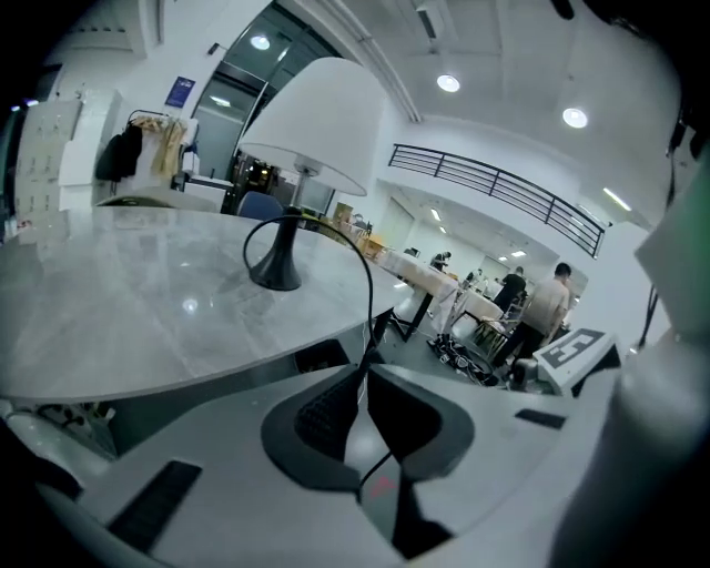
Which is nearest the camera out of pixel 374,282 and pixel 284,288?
pixel 284,288
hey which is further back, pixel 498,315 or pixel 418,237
pixel 418,237
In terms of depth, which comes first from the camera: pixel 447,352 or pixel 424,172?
pixel 447,352
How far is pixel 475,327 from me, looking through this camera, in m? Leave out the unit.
2.77
